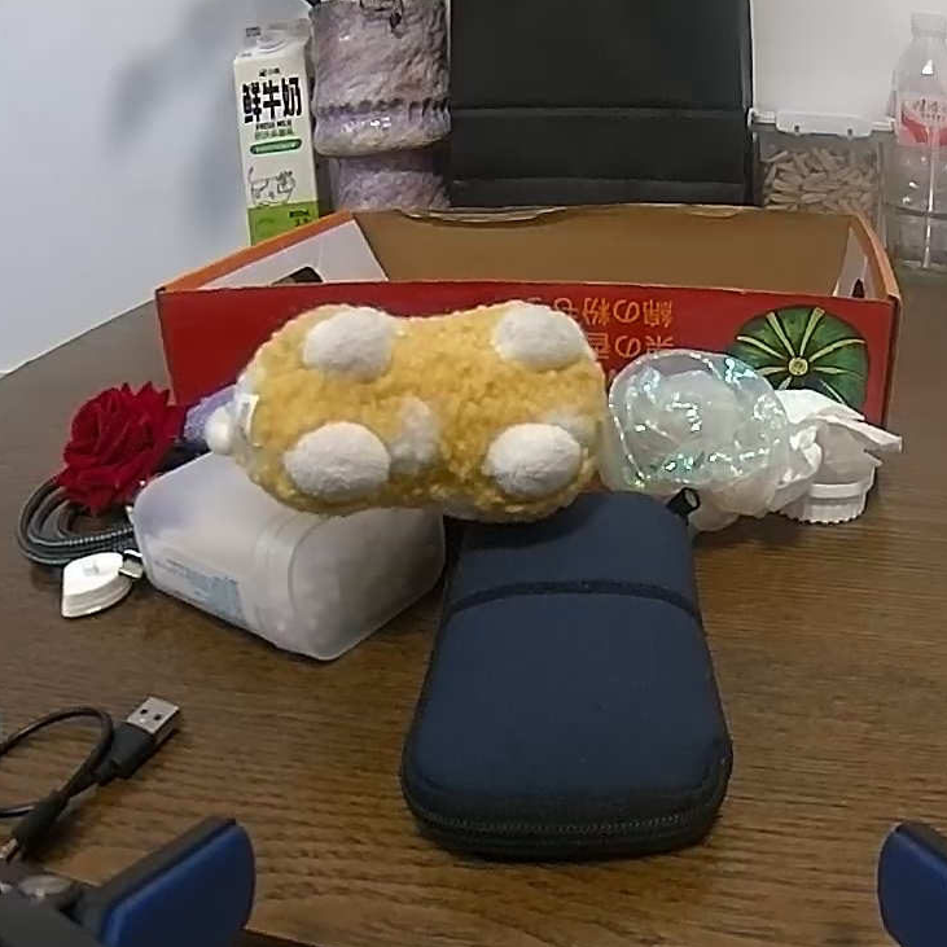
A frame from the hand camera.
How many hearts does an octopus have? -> Three hearts
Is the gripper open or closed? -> Wide open
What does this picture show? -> A cluttered wooden table holds a fuzzy plush toy, a dark blue zip case, a red flower, cables, a plastic container and a red cardboard box, with a milk carton and other items behind.
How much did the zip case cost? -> The photo doesn't show its price, so I can't tell.
What is the length of the yellow plush toy at (x=426, y=411) at its widest or tallest, whichever is longer in centimetres? No need to be exact. Just the number. -> 10
